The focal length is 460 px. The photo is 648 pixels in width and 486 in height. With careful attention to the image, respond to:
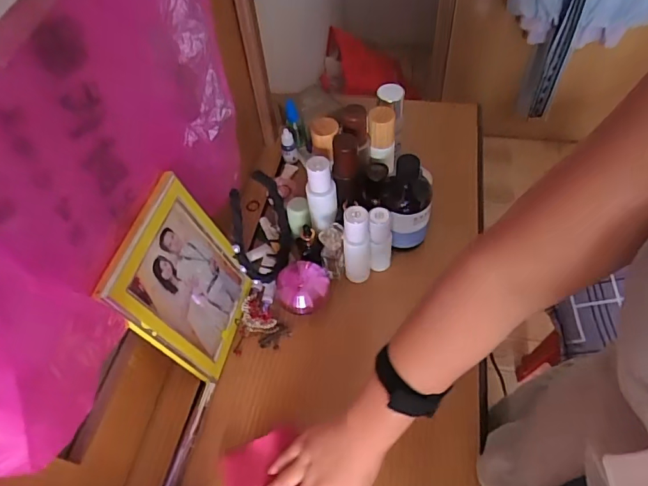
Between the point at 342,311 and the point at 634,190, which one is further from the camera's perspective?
the point at 342,311

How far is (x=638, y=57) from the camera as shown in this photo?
1262 millimetres

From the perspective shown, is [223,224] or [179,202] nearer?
[179,202]

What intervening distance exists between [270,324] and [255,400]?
10.8cm

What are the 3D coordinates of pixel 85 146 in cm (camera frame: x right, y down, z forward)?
(-21.4, -8.7, 42.3)

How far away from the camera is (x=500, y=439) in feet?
1.63

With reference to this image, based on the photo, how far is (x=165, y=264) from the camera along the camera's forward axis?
1.755 ft

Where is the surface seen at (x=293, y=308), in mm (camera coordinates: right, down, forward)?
(-41, 88, 635)

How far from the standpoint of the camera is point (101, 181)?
0.45 metres

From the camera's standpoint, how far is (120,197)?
470 mm

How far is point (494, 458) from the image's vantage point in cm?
47.9

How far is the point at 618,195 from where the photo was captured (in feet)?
0.86

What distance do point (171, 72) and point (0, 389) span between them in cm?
37.2

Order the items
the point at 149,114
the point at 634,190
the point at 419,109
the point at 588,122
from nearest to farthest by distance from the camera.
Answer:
the point at 634,190
the point at 149,114
the point at 419,109
the point at 588,122

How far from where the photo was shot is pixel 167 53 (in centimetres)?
50.3

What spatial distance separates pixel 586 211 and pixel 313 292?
16.26 inches

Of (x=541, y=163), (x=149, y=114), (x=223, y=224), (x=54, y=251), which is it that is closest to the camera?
(x=54, y=251)

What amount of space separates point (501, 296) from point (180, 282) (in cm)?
36.7

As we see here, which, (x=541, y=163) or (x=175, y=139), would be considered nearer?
(x=175, y=139)

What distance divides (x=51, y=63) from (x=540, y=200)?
15.38 inches

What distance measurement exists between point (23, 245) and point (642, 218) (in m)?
0.41

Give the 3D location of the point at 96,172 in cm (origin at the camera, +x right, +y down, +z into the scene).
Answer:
(-21.2, -6.6, 43.9)

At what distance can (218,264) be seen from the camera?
0.62 metres
